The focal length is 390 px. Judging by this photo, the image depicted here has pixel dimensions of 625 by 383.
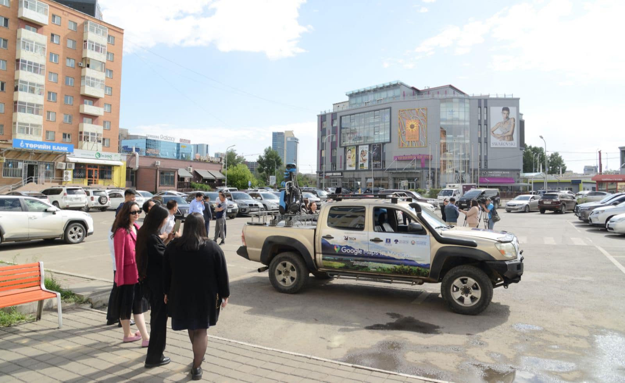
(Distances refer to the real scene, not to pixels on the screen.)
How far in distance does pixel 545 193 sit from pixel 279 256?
31103 mm

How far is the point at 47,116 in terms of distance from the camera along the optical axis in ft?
152

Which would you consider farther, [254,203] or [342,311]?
[254,203]

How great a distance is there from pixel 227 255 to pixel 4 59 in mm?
47044

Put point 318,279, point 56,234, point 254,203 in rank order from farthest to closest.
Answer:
1. point 254,203
2. point 56,234
3. point 318,279

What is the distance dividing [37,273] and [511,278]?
6.94 meters

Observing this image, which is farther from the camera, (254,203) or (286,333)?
(254,203)

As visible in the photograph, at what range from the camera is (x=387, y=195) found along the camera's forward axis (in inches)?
313

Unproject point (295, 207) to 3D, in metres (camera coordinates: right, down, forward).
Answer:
(-0.44, 0.42, 10.30)

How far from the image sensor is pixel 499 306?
6.79 metres

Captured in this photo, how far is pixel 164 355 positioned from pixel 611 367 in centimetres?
499

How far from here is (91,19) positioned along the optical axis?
165 feet

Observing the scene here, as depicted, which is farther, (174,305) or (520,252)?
(520,252)

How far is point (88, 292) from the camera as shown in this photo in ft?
21.9

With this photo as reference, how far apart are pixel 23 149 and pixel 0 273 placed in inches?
1761

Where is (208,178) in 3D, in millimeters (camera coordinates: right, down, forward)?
(-16689, -2059, 63062)

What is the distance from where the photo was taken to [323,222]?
23.9ft

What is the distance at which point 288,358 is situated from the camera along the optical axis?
439 cm

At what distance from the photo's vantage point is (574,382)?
13.3ft

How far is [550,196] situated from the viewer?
3103 centimetres

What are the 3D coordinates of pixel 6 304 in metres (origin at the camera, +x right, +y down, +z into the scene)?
(-3.61, 1.33, 4.67)

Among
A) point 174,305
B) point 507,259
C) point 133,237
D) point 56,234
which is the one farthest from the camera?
point 56,234

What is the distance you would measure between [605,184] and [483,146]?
22.7 m
